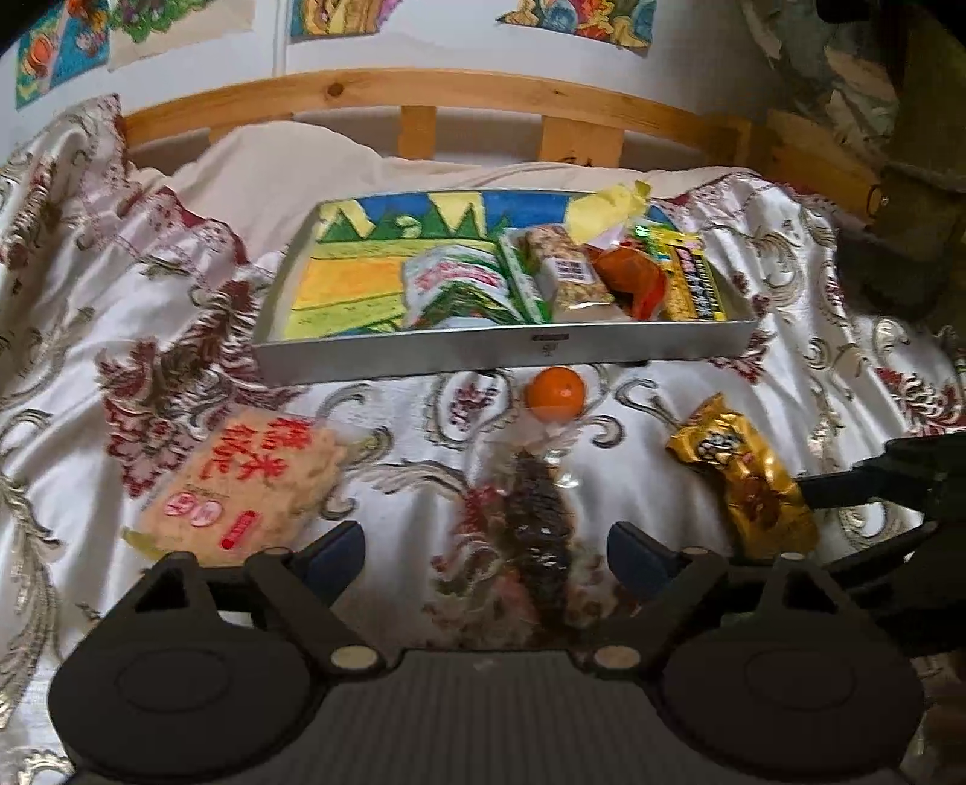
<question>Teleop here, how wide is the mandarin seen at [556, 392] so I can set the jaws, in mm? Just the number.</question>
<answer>36</answer>
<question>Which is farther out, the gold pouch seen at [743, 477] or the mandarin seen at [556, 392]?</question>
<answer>mandarin</answer>
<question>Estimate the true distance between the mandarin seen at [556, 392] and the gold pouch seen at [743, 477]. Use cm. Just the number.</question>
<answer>11.3</answer>
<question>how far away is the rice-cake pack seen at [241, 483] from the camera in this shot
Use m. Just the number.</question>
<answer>0.176</answer>
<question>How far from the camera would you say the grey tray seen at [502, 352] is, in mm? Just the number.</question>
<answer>274</answer>
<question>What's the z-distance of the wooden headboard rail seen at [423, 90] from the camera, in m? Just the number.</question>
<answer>0.447</answer>
